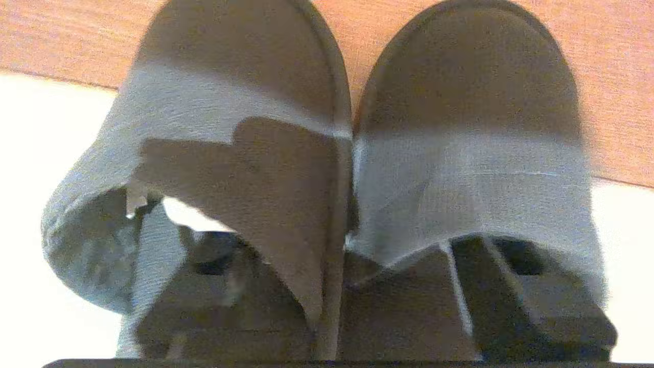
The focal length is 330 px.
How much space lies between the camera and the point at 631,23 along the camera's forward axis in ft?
0.594

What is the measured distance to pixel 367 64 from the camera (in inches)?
6.80

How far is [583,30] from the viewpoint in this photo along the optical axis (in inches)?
7.08

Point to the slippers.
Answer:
(245, 101)

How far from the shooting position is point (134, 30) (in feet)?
0.549

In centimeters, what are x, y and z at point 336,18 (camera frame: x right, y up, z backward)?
(0.5, 8.8, -17.5)

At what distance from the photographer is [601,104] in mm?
177

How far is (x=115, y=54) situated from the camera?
0.544ft

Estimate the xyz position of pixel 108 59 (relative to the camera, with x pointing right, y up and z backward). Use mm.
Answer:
(-110, 63, -165)

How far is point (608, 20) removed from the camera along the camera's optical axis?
181 mm

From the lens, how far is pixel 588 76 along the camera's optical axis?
0.178 metres
